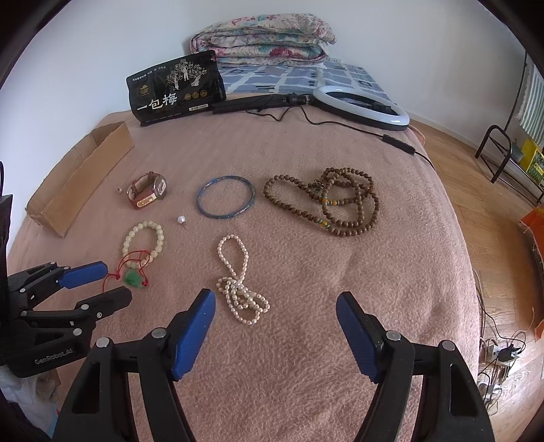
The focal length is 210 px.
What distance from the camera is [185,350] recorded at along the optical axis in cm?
7.2

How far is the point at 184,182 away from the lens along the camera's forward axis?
0.26 m

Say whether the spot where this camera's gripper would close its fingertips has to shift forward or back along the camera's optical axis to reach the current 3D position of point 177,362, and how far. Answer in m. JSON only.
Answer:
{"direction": "back", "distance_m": 0.067}

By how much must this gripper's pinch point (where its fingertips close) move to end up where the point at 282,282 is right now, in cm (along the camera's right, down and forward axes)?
(0.7, 0.4, 5.4)

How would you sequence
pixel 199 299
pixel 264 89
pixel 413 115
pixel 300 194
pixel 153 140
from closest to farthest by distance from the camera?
pixel 199 299 < pixel 300 194 < pixel 153 140 < pixel 264 89 < pixel 413 115

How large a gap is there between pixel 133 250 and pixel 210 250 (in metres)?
0.10

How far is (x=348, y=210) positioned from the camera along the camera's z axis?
0.23 meters

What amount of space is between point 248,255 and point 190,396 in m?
0.14

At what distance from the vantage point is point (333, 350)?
147 millimetres

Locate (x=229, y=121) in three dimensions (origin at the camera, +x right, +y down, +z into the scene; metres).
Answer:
(-0.089, -0.229, 0.367)

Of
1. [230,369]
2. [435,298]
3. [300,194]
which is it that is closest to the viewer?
[230,369]

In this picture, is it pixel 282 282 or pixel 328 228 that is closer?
pixel 282 282

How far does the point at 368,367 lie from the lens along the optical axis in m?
0.06

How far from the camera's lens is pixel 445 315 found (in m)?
0.15

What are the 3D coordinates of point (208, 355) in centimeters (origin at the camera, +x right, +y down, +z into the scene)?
(-5.4, 9.8, 14.7)

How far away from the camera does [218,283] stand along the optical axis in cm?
18.3

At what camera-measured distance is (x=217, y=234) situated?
213 millimetres

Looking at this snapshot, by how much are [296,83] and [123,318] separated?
0.77 meters

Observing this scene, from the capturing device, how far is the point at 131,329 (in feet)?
0.51

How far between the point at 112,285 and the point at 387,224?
1.050 ft

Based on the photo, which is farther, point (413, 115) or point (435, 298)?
point (413, 115)

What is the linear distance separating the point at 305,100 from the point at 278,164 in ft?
0.84

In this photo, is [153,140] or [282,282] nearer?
[282,282]

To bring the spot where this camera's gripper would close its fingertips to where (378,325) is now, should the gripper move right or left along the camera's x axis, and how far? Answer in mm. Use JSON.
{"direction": "right", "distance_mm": 45}

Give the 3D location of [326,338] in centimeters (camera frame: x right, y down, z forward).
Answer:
(4.3, 8.4, 15.4)

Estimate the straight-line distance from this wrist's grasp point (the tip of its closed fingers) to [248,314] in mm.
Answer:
54

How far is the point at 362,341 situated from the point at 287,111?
44.0 cm
